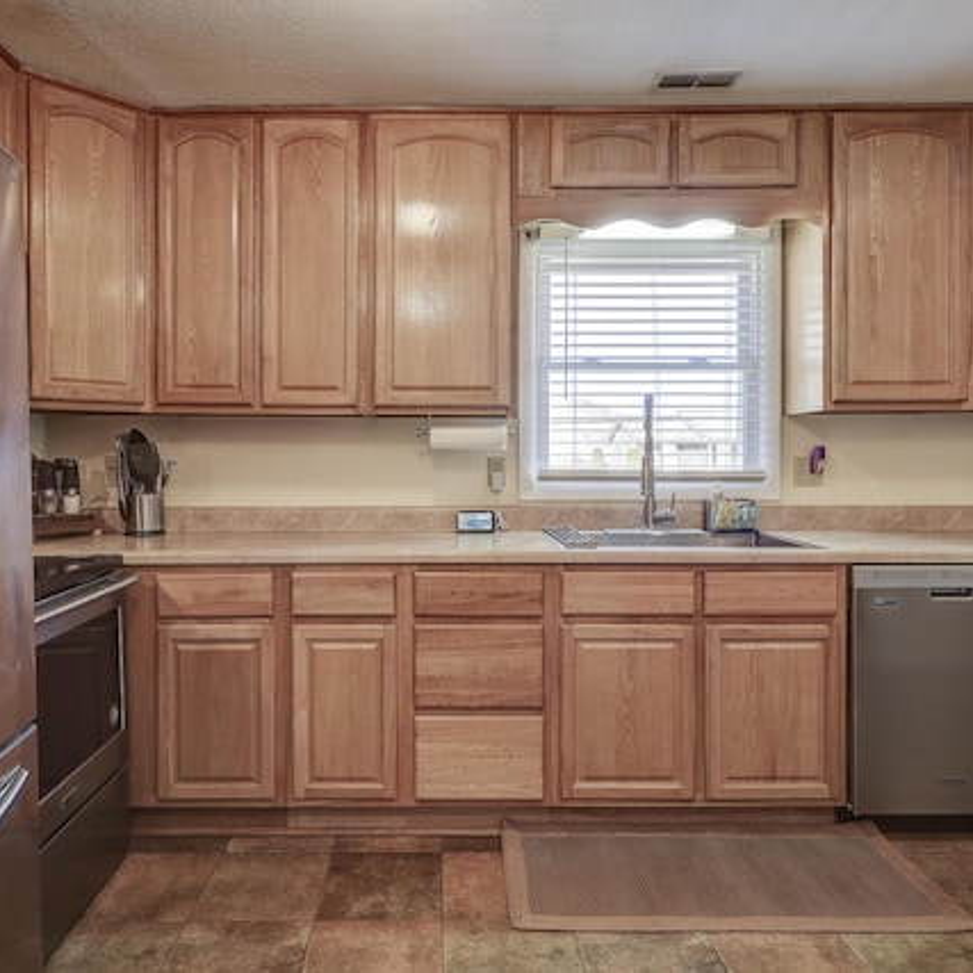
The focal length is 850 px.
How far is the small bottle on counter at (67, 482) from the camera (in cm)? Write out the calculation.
Edges: (65, 457), (71, 514)
True span ≈ 19.9 cm
Span in the image = √((71 − 65)² + (514 − 457)²) = 57 px
Depth = focal length × true span ÷ span in the image = 850 × 19.9 ÷ 57 = 296.8 cm
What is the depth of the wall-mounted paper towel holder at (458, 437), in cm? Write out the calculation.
Edges: (416, 434), (510, 436)
True span ≈ 33.0 cm
Span in the image = √((510 − 416)² + (436 − 434)²) = 94 px
Depth = focal length × true span ÷ span in the image = 850 × 33.0 ÷ 94 = 298.4 cm
